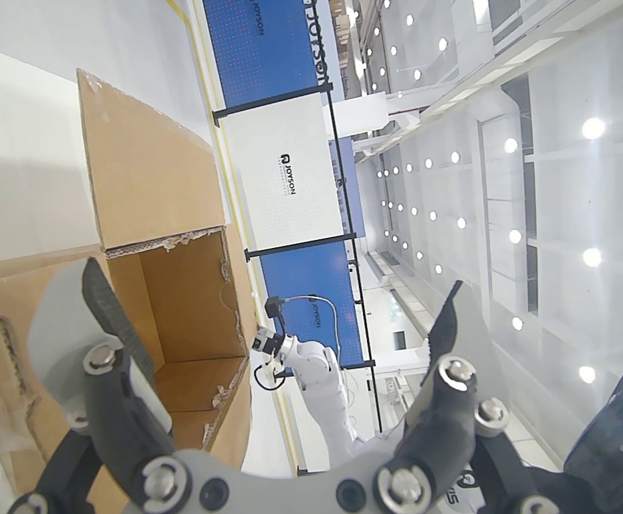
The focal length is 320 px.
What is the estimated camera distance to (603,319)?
3986 mm

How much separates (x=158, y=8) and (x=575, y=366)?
6140 mm

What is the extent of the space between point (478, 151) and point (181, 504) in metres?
6.391

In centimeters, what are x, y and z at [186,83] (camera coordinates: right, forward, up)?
(-100.3, 250.5, 139.8)

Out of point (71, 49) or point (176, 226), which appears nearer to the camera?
point (176, 226)

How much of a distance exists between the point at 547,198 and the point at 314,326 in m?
3.758

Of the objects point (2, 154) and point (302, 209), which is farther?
point (302, 209)

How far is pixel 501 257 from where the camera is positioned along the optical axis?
17.833 feet

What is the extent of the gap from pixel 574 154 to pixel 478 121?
5.722ft

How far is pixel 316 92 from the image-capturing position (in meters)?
2.882

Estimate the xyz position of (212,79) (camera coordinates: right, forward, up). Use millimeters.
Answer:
(-916, 2913, 1648)

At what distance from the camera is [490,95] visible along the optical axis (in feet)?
16.819

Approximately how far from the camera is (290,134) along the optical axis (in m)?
2.956

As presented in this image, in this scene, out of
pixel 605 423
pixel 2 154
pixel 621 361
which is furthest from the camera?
pixel 621 361

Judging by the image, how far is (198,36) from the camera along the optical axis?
2.845 meters

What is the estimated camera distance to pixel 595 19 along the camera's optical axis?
11.204 ft

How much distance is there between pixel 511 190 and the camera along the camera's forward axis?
504.5 centimetres

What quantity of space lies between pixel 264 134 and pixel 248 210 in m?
0.729

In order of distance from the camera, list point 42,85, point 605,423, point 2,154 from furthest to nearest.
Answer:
1. point 605,423
2. point 42,85
3. point 2,154

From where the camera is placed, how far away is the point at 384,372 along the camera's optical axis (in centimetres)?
594.6

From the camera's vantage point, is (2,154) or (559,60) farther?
(559,60)

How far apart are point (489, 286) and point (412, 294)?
6.136ft

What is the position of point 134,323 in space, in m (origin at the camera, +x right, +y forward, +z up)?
(-0.267, 0.457, -0.100)
